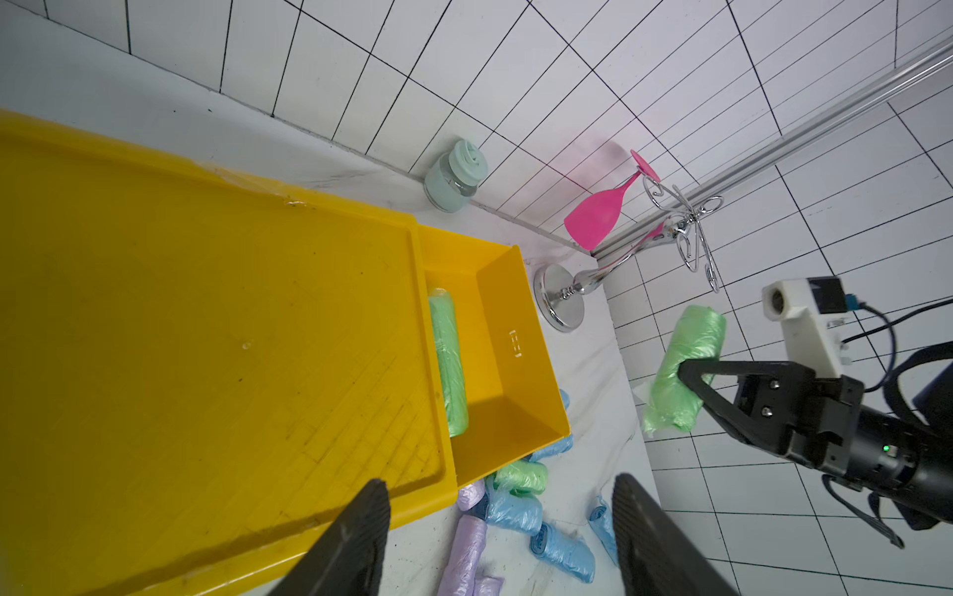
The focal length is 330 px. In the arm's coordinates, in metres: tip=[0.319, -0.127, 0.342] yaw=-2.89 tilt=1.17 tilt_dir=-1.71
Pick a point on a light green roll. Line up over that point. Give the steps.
Light green roll: at (676, 399)
Going straight down, the gripper lands at: (348, 500)
Offset right in the image ≈ 0.235 m
Offset up in the image ≈ 0.073 m
Image right, in the arm's axes = (cos(yaw), sin(yaw)) = (cos(-2.89), sin(-2.89)) = (-0.969, -0.249)
Image up, in the arm's axes = (-sin(yaw), cos(yaw)) = (0.249, -0.969)
Move = offset right × image right + offset up × image up = 0.235 × (-0.969, -0.249) + 0.073 × (0.249, -0.969) = (-0.210, -0.129) m
Target = tip + move = (0.319, -0.127) + (-0.210, -0.129) = (0.109, -0.256) m
Length of the move = √((-0.210)² + (-0.129)²) = 0.246 m
Lined up before the move (within 0.02 m)? 0.246 ≥ 0.02, so no
